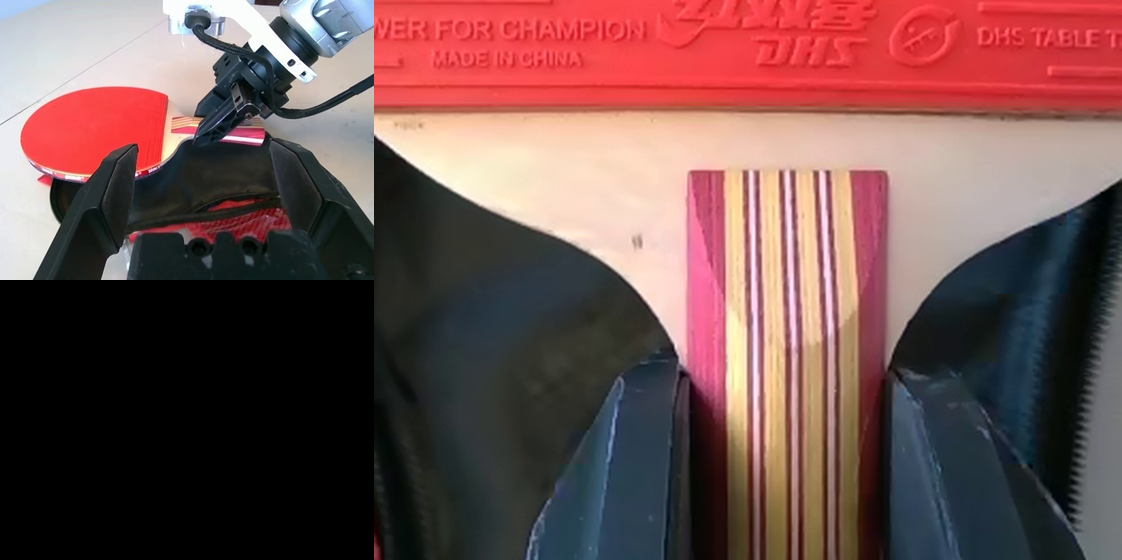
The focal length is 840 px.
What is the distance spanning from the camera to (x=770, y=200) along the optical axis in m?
0.109

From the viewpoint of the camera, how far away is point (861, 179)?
0.111m

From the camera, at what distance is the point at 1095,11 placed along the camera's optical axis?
109 mm

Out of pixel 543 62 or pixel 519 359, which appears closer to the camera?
pixel 543 62

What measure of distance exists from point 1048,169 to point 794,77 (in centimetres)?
3.7

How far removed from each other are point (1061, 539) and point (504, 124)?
3.21 inches

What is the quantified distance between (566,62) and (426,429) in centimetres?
9.2

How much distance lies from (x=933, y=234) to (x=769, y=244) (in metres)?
0.023

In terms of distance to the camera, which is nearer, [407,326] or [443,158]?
[443,158]

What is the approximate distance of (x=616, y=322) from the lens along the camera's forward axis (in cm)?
16.6

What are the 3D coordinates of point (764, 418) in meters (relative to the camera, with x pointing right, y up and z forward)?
(0.002, -0.018, 0.106)

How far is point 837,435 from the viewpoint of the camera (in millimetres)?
107

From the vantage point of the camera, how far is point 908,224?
4.42 inches

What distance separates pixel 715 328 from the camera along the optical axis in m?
0.106

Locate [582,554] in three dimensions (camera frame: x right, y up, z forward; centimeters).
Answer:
(-1.6, -2.6, 7.7)

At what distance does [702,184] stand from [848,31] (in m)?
0.026

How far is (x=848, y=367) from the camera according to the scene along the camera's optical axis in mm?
107

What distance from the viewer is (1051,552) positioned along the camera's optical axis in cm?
8.1

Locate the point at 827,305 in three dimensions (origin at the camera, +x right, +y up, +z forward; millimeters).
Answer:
(10, -3, 106)

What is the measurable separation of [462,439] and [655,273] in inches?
3.09

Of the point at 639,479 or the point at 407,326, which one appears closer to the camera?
the point at 639,479
